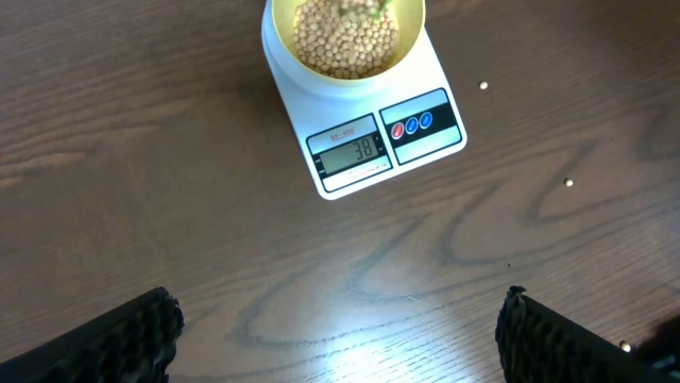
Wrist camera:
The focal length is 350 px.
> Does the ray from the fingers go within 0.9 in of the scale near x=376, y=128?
nope
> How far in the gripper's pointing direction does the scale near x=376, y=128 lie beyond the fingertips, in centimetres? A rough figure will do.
24 cm
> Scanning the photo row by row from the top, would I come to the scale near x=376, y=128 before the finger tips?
yep
